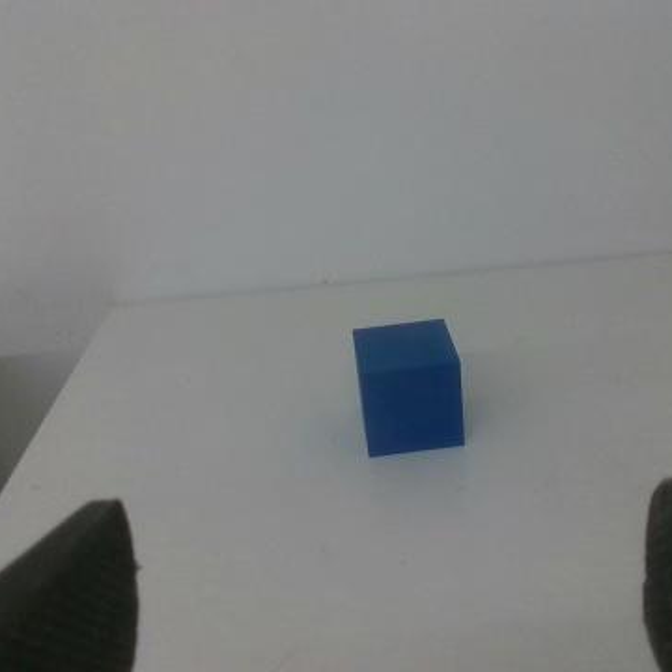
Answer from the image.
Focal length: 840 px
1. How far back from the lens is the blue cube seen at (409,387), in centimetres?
41.8
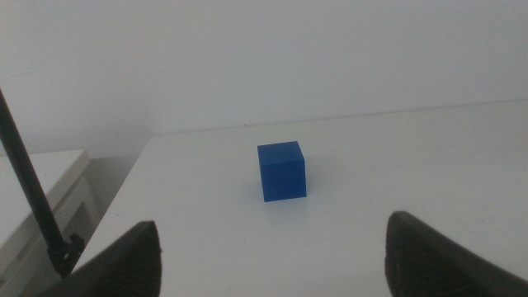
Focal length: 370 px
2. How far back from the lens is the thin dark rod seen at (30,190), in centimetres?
41.0
